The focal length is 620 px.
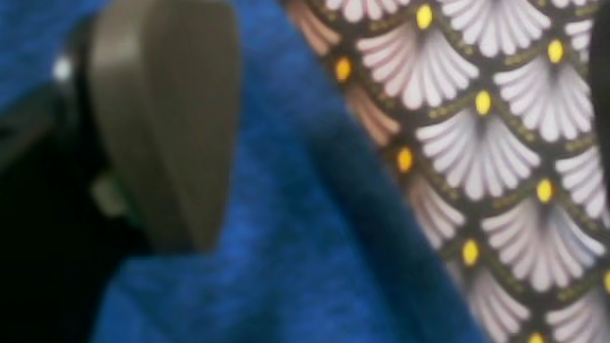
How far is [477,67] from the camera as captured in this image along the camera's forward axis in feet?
0.536

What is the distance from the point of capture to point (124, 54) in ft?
0.239

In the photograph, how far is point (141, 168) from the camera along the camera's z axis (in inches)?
3.14

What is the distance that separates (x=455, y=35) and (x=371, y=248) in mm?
62

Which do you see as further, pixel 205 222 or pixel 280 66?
pixel 280 66

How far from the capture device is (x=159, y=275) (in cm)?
15.5

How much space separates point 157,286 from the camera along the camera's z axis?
155mm

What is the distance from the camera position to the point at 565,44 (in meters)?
0.164

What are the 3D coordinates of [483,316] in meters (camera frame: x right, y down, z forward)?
(0.046, 0.037, 0.159)

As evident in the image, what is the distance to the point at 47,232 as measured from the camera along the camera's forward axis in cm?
7.8

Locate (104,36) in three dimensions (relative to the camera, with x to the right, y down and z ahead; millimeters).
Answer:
(-22, -16, 74)

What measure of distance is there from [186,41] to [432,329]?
96 mm

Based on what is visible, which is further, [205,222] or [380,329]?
[380,329]

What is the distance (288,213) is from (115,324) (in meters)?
0.045

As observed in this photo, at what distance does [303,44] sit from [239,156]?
32 millimetres

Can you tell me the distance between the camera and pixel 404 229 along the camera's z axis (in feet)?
0.486

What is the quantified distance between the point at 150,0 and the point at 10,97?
0.093m

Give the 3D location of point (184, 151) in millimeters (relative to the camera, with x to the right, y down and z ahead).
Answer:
(-15, -3, 85)

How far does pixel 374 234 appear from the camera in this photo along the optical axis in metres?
0.153

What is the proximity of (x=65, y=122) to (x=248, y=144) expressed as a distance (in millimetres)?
82

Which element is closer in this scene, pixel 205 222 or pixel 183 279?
pixel 205 222
